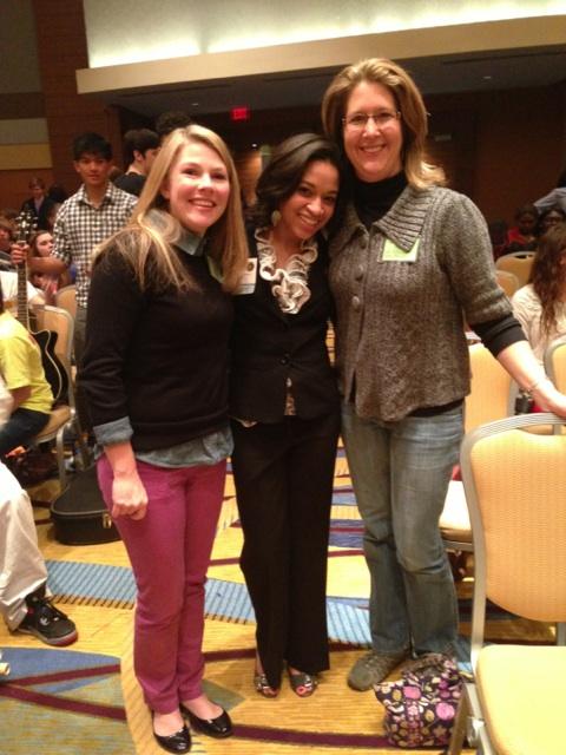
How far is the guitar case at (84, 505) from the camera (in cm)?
272.3
